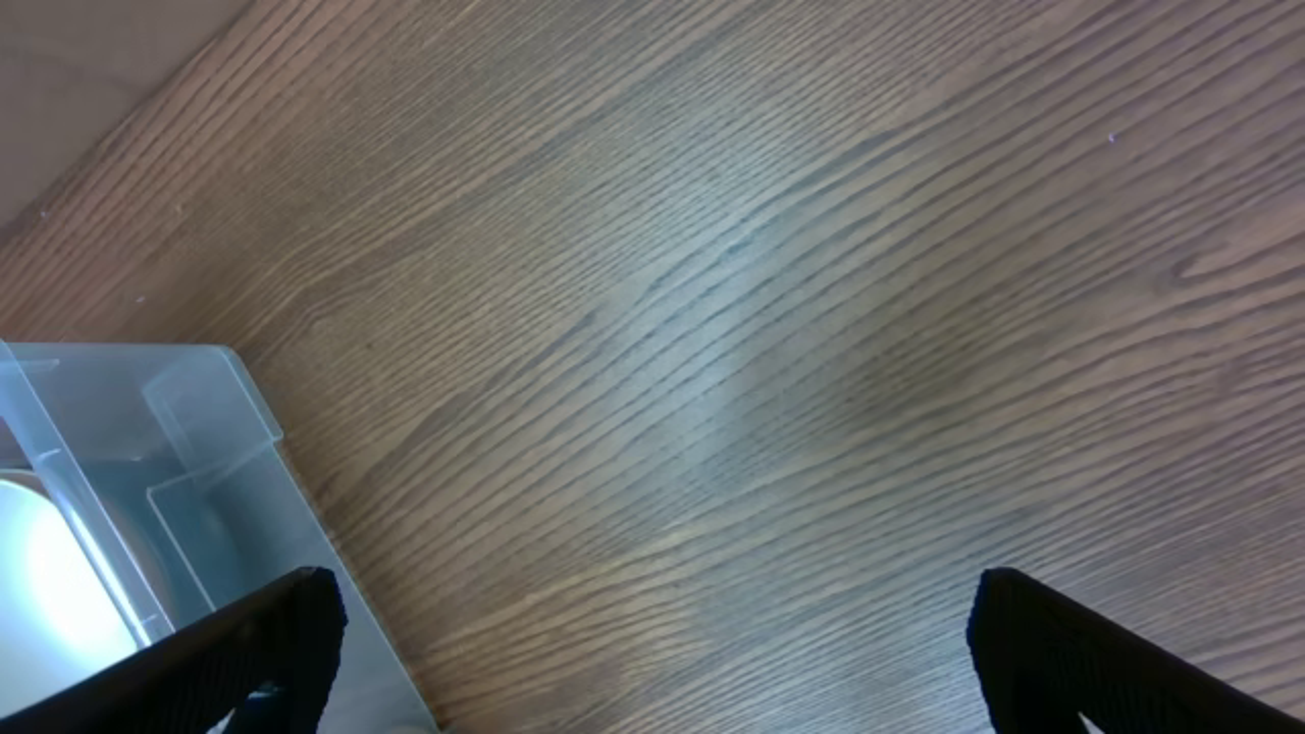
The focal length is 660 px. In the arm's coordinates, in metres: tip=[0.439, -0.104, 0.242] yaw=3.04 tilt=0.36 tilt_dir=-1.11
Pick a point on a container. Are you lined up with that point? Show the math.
Container: at (143, 431)
Spot straight below the gripper: (747, 375)
Error right in the image ≈ -0.326 m
Error up in the image ≈ -0.036 m
Image right, in the arm's axes = (cos(yaw), sin(yaw)) = (cos(3.04), sin(3.04)) = (-0.995, 0.101)
Image up, in the arm's axes = (-sin(yaw), cos(yaw)) = (-0.101, -0.995)
Move = error right × image right + error up × image up = -0.326 × (-0.995, 0.101) + (-0.036) × (-0.101, -0.995) = (0.328, 0.003) m
New position = tip + move = (0.439, -0.104) + (0.328, 0.003) = (0.767, -0.101) m
Distance to move = √(0.328² + 0.003²) = 0.328 m
Lined up (within 0.02 m)? 0.328 ≥ 0.02, so no
